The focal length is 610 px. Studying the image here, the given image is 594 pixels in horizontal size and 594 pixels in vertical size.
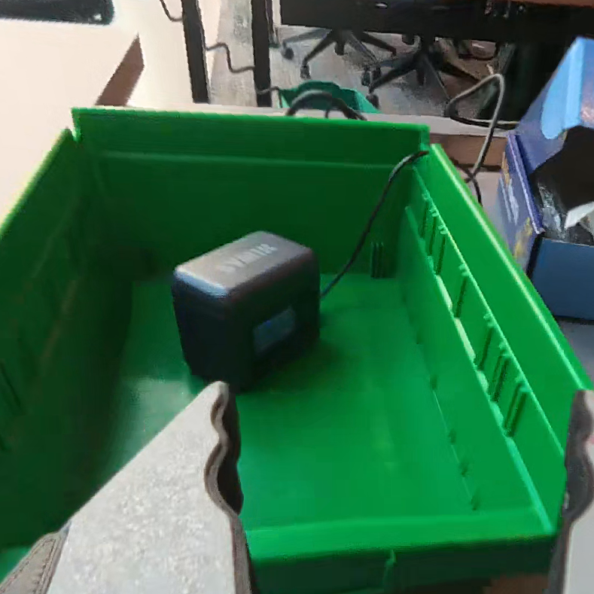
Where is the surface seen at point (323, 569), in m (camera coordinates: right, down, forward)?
(0.009, 0.094, 0.196)

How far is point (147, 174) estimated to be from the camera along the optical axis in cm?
42.6

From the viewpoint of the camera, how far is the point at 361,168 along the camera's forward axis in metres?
0.426

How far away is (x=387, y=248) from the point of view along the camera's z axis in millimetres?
450

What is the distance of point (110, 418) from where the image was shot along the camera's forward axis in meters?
0.327

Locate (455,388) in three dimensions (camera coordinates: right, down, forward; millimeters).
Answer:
(84, 48, 307)

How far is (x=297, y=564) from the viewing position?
19.4 centimetres

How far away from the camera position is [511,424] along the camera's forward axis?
235mm

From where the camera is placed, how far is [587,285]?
15.52 inches

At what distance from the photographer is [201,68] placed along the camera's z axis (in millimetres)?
2165

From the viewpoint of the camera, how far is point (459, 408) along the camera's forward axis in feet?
0.973
